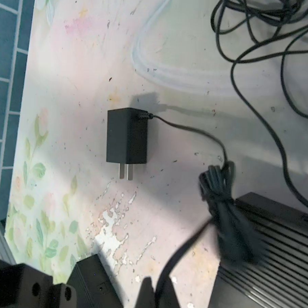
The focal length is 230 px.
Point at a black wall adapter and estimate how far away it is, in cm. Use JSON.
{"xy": [126, 136], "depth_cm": 21.4}
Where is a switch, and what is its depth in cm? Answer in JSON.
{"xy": [293, 279], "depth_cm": 12.1}
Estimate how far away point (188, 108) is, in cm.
19.7
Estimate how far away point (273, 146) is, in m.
0.15
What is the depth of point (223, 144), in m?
0.17
